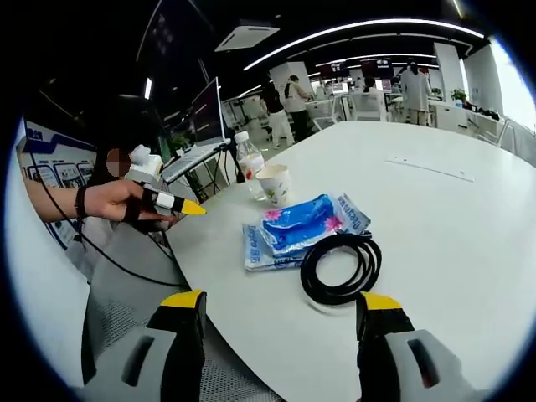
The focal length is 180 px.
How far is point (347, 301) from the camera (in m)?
0.180
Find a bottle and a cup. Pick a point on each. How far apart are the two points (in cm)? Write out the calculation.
Bottle: pixel (249, 158), depth ≈ 38.9 cm
Cup: pixel (274, 188), depth ≈ 36.9 cm
Gap in the image plane ≈ 9.2 cm
Depth gap = 38.9 − 36.9 = 2.0 cm
Total distance = √(gap in the image plane² + depth gap²) = √(9.2² + 2.0²) = 9.4 cm
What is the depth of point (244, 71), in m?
4.052
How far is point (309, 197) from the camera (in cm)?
40.5
